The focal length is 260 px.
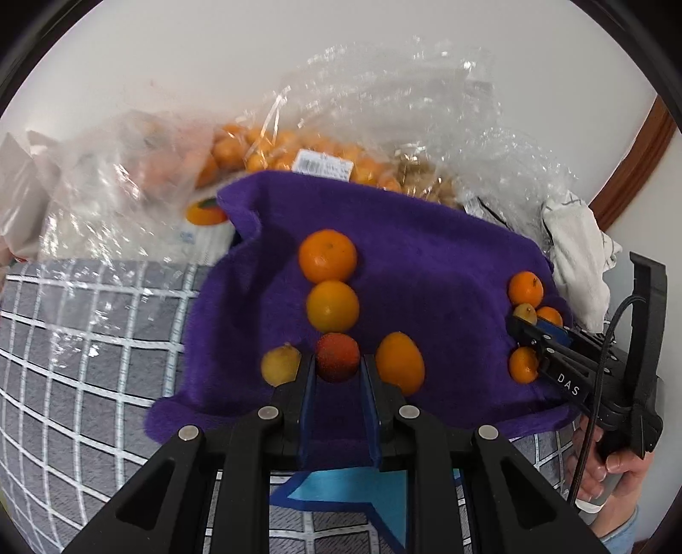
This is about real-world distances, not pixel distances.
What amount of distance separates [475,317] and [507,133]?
251 millimetres

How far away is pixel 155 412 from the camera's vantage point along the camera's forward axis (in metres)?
0.09

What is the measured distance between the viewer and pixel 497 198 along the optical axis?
262mm

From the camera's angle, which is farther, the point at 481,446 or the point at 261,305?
the point at 261,305

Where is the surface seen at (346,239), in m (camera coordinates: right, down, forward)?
(0.006, -0.040, 0.182)

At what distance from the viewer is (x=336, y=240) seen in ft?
0.58

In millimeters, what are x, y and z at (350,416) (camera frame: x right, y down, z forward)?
(8, 74, 151)

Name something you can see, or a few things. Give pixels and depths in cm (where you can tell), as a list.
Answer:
- grey checked cloth [85,341]
- purple towel [426,264]: 23.1 cm
- orange [400,362]: 14.8 cm
- small yellow fruit [279,365]: 13.8 cm
- red bumpy fruit [337,356]: 11.7 cm

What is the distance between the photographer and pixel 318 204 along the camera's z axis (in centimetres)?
21.2

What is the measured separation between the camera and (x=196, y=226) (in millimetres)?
201

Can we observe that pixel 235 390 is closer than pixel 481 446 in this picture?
No

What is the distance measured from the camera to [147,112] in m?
0.22

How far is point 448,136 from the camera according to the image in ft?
0.84

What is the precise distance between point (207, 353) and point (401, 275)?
16.1 cm

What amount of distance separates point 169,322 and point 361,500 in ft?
0.56

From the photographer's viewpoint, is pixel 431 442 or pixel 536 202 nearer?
pixel 431 442

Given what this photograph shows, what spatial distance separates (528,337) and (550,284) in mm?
110

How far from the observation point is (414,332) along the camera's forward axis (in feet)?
0.63
